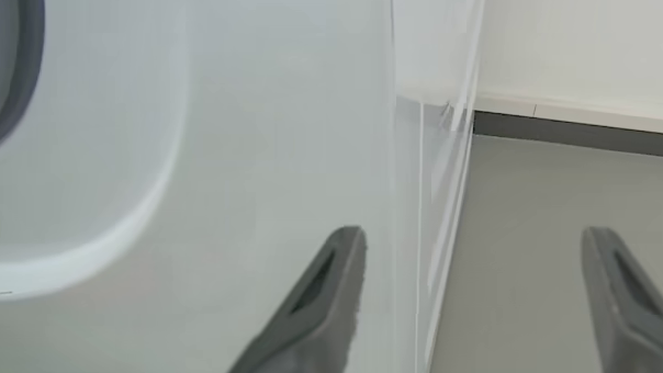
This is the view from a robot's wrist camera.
(1) What's the z-distance of point (364, 120) from the camera? No need to be exact.
Solution: 21cm
(2) From this vantage point, how far off is point (20, 176)? No need to be exact.
Solution: 33cm
(3) Depth reading at point (267, 45)? No need to be exact.
Solution: 20cm
(4) What distance separates point (205, 371) from the camera? No need to be exact.
Solution: 37cm
(5) Point (656, 371) and point (1, 291): how much farther off is the second one? No need to be exact.
Solution: 30cm
(6) What's the spatial distance between point (149, 222) and point (20, 176)? No need to be exact.
Solution: 9cm
